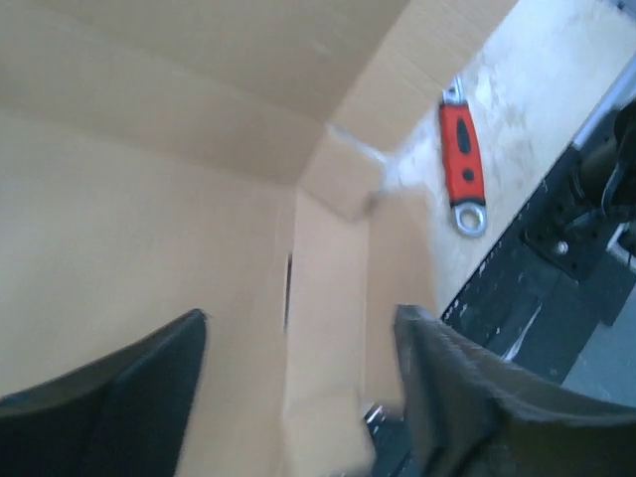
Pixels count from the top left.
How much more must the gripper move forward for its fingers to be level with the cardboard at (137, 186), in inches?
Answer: around 6.7 inches
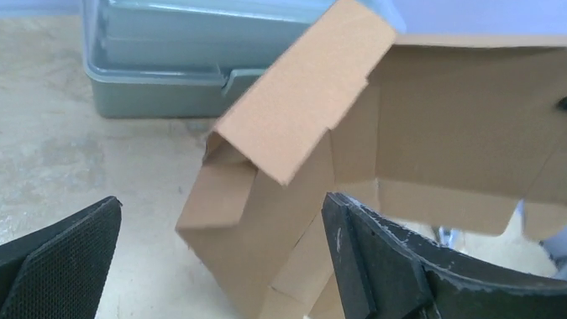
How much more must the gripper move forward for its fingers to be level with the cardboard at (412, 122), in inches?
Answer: around 8.5 inches
